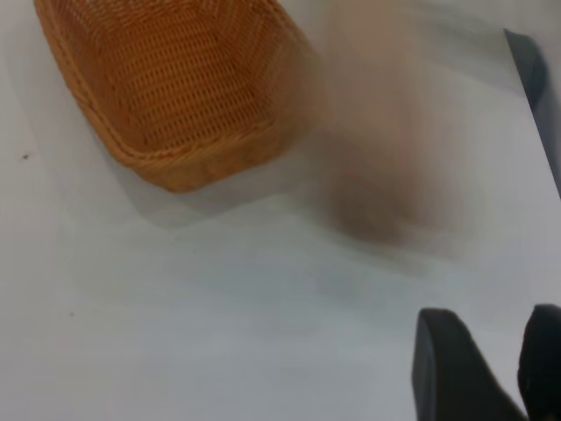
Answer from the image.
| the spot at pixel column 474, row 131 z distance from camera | 21 in. |
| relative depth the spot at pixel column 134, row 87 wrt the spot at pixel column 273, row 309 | 4 in. |
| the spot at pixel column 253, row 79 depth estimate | 22 in. |
